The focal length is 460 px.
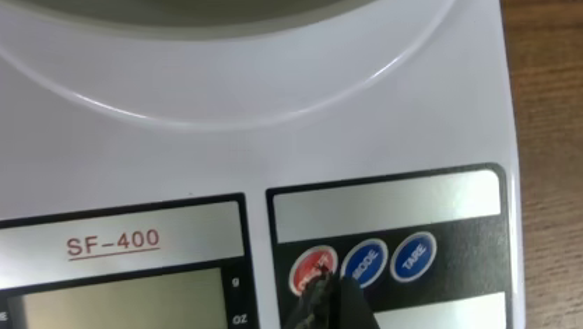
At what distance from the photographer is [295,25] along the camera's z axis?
61 mm

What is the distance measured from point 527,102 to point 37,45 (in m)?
0.145

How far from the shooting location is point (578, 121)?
0.149 meters

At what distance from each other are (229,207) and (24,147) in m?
0.053

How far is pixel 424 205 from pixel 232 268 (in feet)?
0.183

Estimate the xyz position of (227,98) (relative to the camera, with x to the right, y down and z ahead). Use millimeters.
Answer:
(-15, -16, 111)

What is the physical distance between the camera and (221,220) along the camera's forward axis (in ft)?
0.410

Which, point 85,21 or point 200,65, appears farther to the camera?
point 200,65

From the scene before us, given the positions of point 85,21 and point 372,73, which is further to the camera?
point 372,73

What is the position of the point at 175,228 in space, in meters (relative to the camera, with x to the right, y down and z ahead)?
(-0.030, 0.017, 0.124)

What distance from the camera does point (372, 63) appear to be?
0.111m

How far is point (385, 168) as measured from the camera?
12.5 cm

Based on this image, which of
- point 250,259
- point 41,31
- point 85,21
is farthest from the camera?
point 250,259

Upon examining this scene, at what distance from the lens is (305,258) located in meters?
0.127

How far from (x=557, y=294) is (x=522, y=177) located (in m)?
0.042

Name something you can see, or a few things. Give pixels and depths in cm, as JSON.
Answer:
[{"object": "red button", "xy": [312, 266], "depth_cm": 12.8}, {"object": "grey display", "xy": [118, 311], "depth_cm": 12.7}]

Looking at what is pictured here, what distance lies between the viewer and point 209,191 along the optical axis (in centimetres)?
12.4

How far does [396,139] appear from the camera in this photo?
125 millimetres
